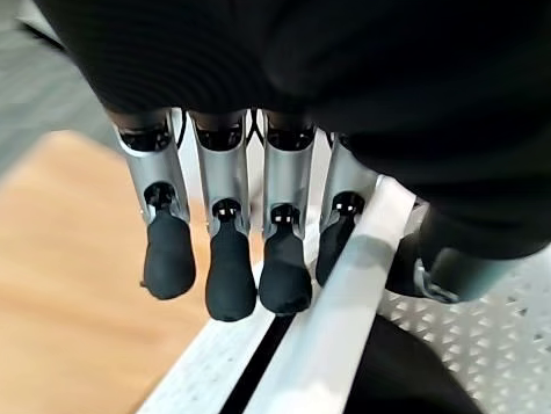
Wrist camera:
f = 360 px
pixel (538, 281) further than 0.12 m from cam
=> yes
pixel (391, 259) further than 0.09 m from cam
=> yes
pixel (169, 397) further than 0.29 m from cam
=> no
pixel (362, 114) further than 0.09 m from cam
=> no
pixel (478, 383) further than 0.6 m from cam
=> no
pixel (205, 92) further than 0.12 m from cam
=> no
